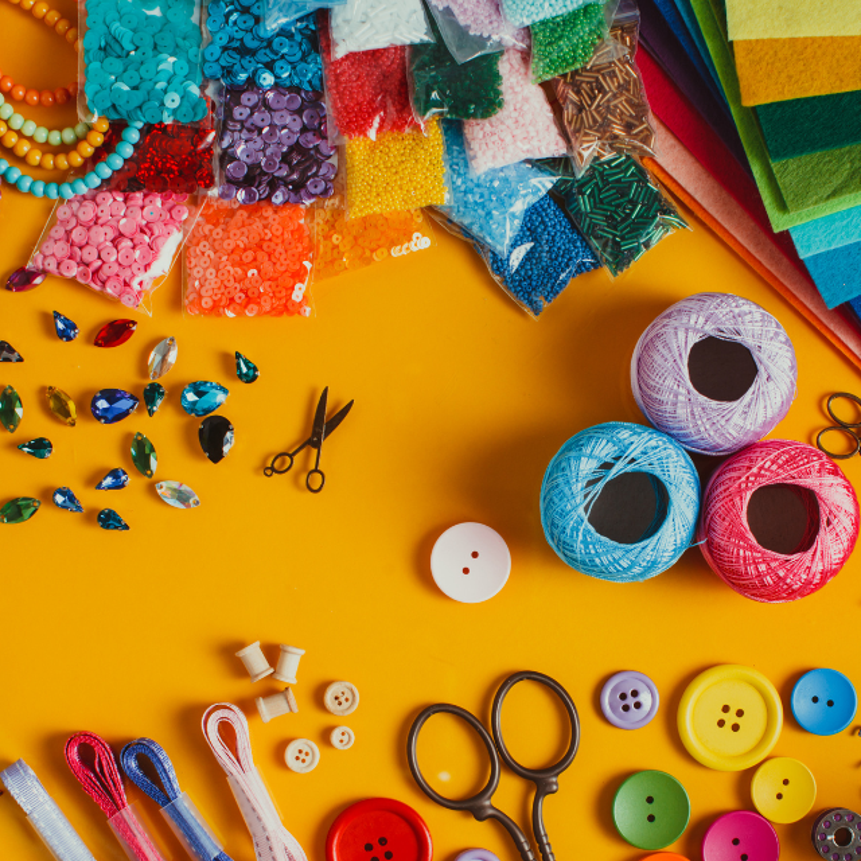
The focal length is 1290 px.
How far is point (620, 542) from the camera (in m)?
0.44
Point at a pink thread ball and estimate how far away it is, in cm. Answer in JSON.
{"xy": [743, 544], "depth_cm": 43.6}
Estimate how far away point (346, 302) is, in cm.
48.9
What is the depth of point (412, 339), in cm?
48.9
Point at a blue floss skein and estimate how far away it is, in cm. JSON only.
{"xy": [187, 825], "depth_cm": 47.2}
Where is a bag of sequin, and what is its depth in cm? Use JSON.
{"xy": [116, 241], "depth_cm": 48.0}
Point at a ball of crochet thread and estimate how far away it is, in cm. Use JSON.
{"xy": [588, 486], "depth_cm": 43.7}
